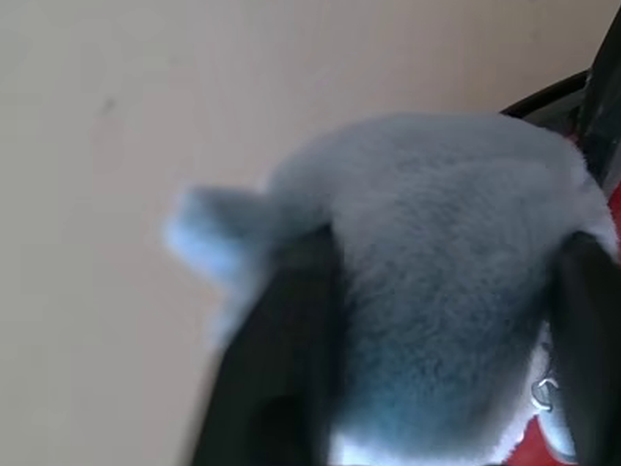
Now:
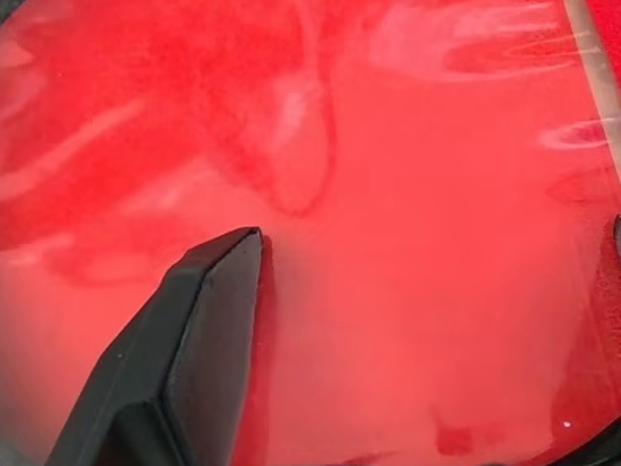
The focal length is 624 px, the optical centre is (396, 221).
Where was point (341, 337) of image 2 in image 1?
out of view
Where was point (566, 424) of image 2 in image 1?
out of view
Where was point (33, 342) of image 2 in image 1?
out of view
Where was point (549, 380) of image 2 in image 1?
out of view
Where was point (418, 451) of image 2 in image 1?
out of view
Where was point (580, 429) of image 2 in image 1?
out of view
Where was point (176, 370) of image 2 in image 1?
on the gripper
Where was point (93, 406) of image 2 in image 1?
on the gripper
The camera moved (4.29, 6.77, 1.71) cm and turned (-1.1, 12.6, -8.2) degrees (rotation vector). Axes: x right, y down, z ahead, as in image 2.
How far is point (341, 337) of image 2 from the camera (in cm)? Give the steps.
In image 1: out of view, so can't triangulate
Depth by eye: about 12.7 cm
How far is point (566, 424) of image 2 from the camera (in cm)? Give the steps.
In image 1: out of view, so can't triangulate
Depth by eye: about 11.9 cm
